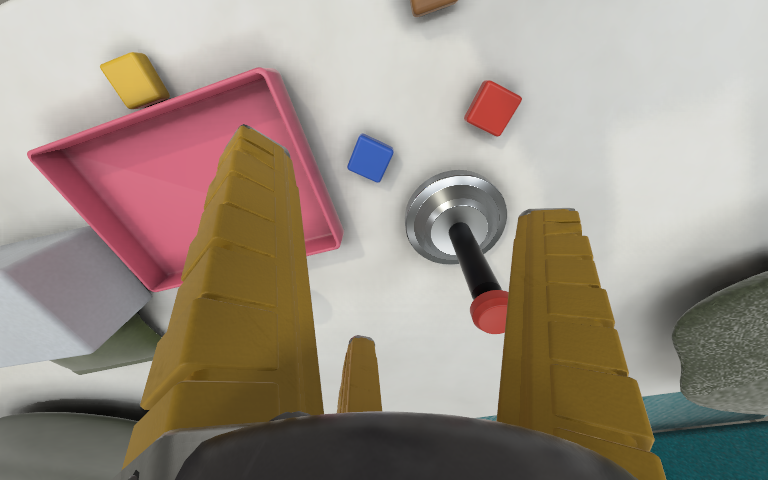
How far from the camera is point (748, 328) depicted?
41.2 centimetres

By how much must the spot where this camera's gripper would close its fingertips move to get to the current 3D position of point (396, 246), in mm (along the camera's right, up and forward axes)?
(18, -5, 325)

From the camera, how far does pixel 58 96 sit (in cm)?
35.5

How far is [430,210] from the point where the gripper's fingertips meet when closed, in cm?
26.2

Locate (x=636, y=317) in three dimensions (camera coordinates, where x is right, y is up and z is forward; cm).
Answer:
(48.4, -14.9, 53.2)

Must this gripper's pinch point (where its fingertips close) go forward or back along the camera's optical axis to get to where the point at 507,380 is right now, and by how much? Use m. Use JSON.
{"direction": "back", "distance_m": 0.072}

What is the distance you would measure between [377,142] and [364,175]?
46 mm

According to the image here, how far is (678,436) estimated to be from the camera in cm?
103.4

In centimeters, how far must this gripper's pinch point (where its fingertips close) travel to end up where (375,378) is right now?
5.8

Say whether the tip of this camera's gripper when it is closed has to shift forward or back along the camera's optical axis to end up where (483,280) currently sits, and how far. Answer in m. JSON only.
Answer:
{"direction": "forward", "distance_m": 0.140}

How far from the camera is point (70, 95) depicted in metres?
0.355

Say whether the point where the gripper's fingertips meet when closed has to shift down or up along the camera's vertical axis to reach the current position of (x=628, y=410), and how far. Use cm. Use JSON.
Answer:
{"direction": "down", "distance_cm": 2.5}

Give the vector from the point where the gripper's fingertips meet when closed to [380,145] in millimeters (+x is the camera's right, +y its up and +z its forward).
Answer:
(-7, 128, 223)

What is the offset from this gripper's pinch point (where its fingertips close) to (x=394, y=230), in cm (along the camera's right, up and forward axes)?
(1.4, 2.1, 31.0)

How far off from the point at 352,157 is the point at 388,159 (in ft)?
0.156

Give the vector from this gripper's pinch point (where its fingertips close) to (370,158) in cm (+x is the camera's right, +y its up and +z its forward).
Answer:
(-2.1, 11.3, 23.0)

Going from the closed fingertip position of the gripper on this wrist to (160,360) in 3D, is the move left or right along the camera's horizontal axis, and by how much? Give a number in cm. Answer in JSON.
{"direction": "left", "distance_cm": 4.0}

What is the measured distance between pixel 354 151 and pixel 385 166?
4.5cm

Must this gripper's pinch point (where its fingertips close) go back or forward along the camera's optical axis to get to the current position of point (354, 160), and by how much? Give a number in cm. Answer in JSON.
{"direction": "forward", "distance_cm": 23.1}

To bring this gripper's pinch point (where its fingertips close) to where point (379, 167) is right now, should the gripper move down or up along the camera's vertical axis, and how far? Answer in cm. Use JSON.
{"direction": "up", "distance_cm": 10.3}
